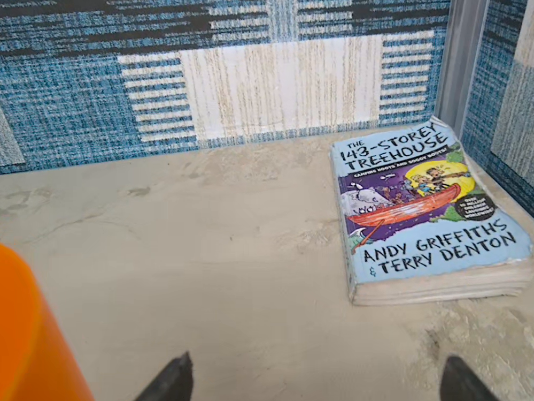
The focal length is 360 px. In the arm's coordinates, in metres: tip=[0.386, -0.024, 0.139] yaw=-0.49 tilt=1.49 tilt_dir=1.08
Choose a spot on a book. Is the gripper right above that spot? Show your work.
Book: pixel (434, 243)
Spot straight below the gripper: below the image
Error right in the image: about 0.090 m
Error up in the image: about 0.154 m
Image right, in the arm's axes = (cos(yaw), sin(yaw)) = (cos(-0.49), sin(-0.49)) = (0.882, -0.471)
Image up, in the arm's axes = (-sin(yaw), cos(yaw)) = (0.471, 0.882)
Move = error right * image right + error up * image up = 0.090 * (0.882, -0.471) + 0.154 * (0.471, 0.882) = (0.152, 0.093) m
Target = tip + move = (0.386, -0.024) + (0.152, 0.093) = (0.538, 0.069) m
Distance to move = sqrt(0.152^2 + 0.093^2) = 0.178 m
Lined up (within 0.02 m)? 0.178 >= 0.02, so no
